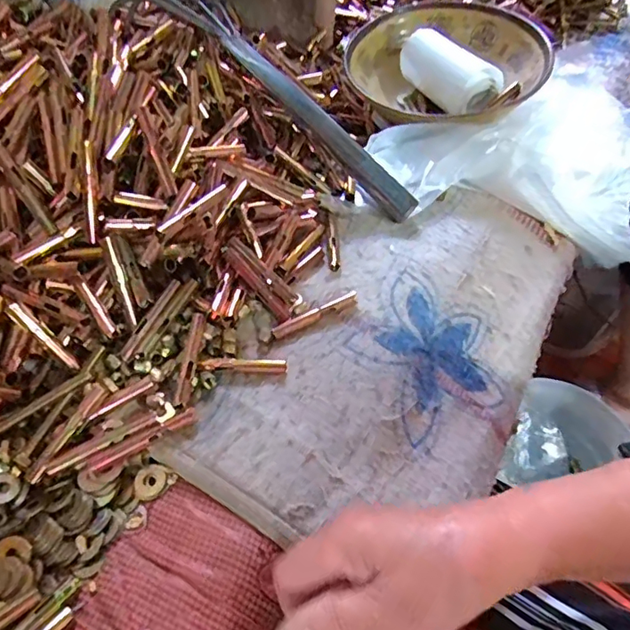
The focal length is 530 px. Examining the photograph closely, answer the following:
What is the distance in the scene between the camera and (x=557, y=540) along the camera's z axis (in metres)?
0.23

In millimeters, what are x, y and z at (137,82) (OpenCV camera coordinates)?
(-132, -173, 392)

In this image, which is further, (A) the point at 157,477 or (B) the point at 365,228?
(B) the point at 365,228

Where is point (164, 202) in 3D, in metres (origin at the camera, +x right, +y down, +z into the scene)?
(-0.106, -0.079, 0.371)

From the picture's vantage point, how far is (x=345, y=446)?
33.2cm

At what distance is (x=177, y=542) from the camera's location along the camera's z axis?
0.30 m

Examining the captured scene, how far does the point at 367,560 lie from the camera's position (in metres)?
0.24

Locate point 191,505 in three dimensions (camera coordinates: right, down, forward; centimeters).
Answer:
(-7.3, 11.2, 31.0)

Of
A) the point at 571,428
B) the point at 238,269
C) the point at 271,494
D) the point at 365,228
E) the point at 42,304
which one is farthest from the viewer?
the point at 571,428

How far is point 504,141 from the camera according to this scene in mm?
465

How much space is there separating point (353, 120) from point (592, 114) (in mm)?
242

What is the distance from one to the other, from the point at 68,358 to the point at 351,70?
401mm

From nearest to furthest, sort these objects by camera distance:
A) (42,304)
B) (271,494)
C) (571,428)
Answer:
(271,494), (42,304), (571,428)

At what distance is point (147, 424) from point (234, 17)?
583 millimetres

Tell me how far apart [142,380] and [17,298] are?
0.331 ft

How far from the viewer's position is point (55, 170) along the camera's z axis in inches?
14.32

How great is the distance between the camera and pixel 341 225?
442mm

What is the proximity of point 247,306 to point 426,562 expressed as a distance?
21.3cm

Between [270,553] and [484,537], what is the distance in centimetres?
12.1

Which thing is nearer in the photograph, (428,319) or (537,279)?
(428,319)

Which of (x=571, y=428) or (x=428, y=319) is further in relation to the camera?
(x=571, y=428)

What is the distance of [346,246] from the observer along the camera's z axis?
0.43m

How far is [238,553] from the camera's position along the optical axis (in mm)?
292
